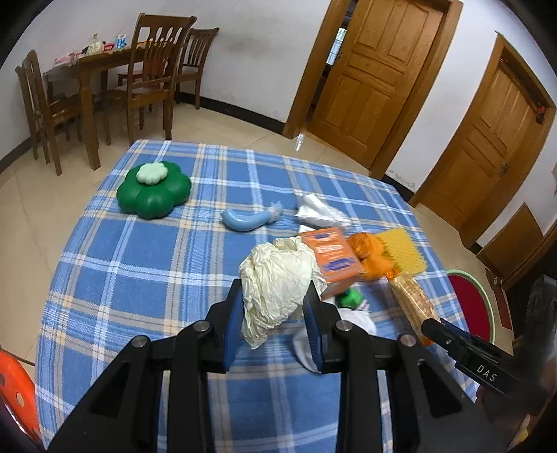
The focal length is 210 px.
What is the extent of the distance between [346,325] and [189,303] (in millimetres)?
141

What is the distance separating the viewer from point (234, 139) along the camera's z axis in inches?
62.25

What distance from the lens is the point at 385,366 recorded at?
0.199 ft

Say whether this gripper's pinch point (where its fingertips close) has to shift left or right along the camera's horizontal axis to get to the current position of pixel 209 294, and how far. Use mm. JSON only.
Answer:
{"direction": "left", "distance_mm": 59}

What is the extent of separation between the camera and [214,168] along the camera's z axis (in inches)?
12.04

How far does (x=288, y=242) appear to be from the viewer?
0.133 m

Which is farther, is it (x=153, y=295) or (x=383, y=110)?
(x=383, y=110)

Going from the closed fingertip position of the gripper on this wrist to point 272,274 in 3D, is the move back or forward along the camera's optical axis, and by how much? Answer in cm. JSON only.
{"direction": "back", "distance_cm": 2.2}

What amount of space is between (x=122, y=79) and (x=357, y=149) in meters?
2.675

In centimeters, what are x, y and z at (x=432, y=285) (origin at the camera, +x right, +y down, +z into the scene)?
(24.6, 8.7, 26.3)

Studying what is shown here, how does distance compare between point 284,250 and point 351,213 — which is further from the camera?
point 351,213

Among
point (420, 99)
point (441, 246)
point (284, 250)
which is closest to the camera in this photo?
point (284, 250)

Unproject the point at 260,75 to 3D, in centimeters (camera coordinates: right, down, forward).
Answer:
(-13.6, -137.4, 154.2)

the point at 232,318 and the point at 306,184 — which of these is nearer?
the point at 232,318

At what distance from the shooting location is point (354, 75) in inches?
59.47

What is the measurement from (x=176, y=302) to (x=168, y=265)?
39mm

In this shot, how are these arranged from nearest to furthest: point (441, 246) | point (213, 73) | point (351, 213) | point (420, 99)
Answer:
1. point (351, 213)
2. point (420, 99)
3. point (441, 246)
4. point (213, 73)

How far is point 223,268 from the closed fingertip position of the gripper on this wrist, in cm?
8.7

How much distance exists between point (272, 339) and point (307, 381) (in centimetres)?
4.9

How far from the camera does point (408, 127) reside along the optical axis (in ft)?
4.389

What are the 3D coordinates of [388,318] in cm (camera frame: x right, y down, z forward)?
(12.9, 10.1, 20.8)

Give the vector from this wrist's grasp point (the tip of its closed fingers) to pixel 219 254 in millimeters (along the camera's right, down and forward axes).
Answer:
(-57, -11, 80)

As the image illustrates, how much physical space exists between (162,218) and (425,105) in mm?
1852

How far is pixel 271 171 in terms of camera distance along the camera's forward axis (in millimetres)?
339

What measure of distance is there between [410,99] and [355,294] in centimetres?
185.1

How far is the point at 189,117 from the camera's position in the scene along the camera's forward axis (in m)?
1.708

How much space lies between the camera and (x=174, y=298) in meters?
0.166
